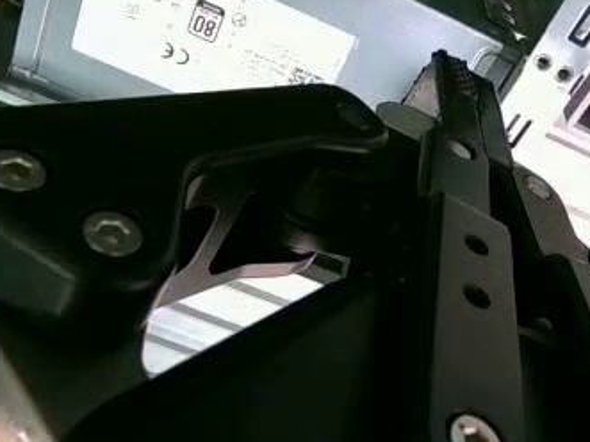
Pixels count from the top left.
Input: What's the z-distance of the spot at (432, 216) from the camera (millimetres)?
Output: 97
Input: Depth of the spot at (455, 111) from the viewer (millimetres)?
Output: 136
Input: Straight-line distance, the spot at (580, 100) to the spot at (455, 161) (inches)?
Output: 9.5
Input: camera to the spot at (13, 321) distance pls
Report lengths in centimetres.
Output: 7.9
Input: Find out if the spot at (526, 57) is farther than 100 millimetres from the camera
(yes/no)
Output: Yes.
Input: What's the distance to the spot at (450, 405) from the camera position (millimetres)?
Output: 68
